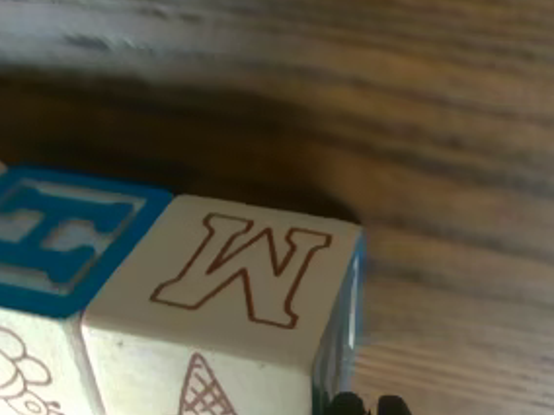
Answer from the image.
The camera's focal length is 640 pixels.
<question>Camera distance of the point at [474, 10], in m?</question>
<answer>0.073 m.</answer>
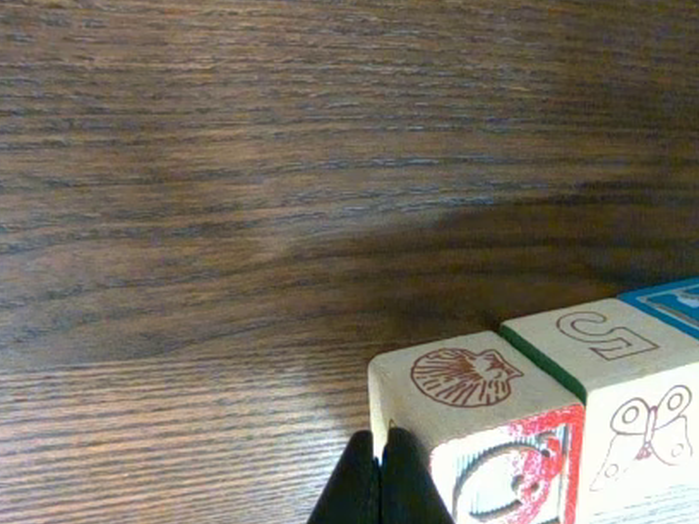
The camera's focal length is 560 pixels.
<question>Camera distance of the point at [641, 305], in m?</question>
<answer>0.121 m.</answer>
